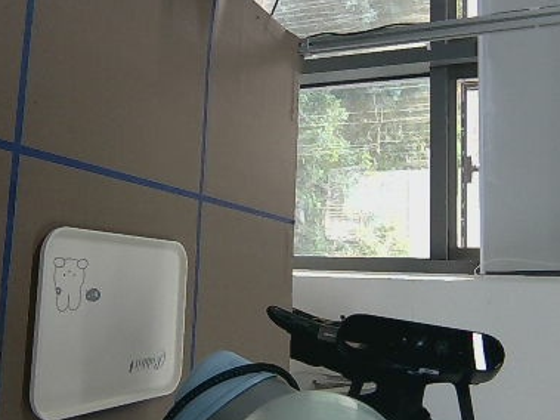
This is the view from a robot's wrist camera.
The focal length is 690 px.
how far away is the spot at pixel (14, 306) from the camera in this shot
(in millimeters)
744
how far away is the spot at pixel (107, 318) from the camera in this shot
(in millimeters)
886
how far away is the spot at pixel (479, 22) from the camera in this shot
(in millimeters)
1354
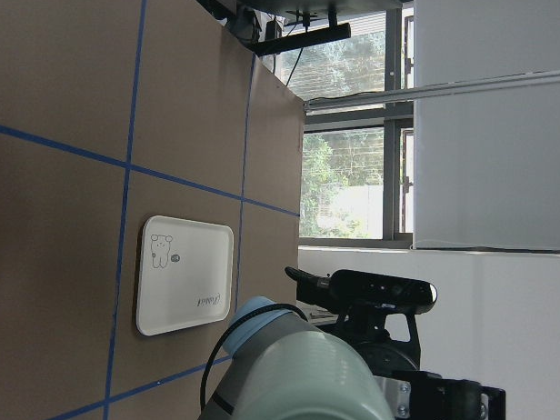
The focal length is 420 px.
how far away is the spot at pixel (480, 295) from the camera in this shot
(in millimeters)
2022
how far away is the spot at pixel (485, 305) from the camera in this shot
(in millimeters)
2004
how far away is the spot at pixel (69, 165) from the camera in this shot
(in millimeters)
636
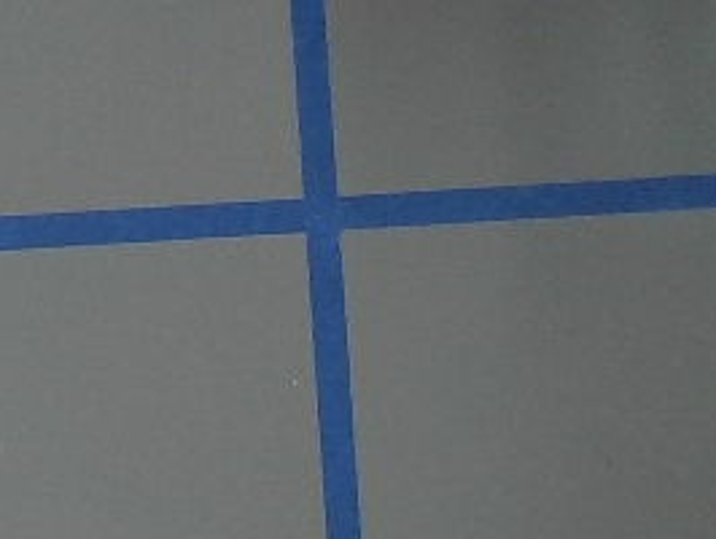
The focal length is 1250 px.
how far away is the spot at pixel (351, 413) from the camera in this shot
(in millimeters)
362
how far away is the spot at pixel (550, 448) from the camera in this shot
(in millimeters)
369
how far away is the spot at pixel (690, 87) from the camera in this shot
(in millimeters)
389
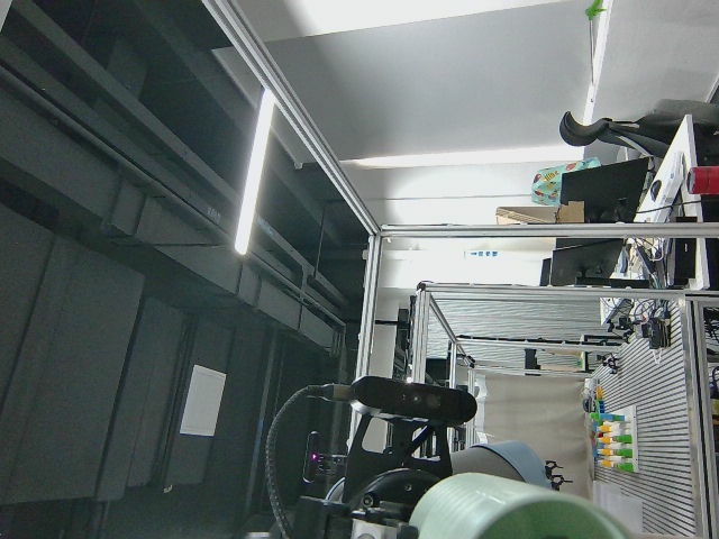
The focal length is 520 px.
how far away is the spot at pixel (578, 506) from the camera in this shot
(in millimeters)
189
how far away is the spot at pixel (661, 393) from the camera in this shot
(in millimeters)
1971
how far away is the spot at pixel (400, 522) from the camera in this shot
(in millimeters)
238
